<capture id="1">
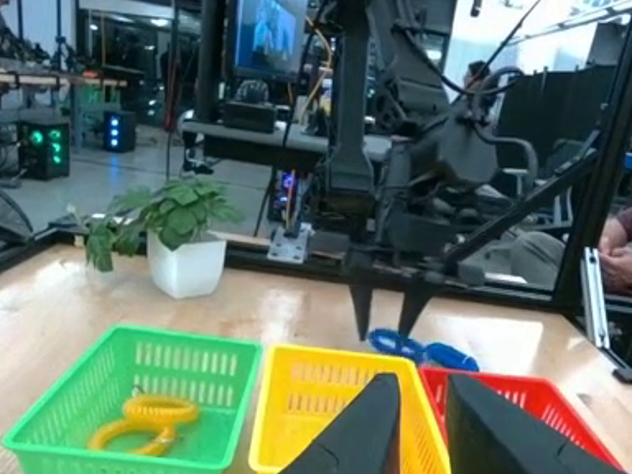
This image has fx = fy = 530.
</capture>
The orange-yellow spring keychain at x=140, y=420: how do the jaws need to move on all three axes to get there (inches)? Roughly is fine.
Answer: Travel 6 in left, 6 in down and 8 in forward.
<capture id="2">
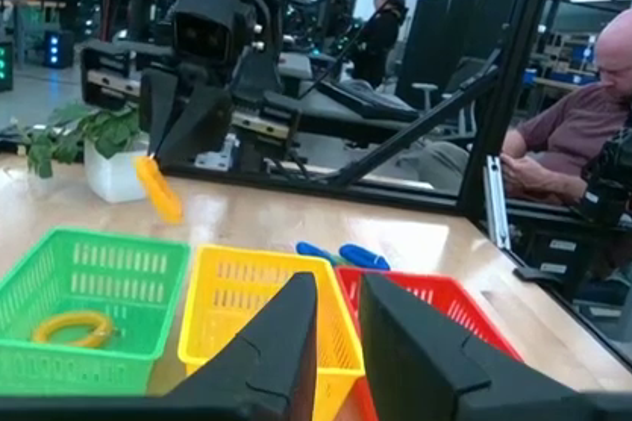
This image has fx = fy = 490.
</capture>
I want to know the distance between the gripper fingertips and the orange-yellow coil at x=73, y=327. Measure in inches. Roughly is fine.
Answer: That's about 12 in.
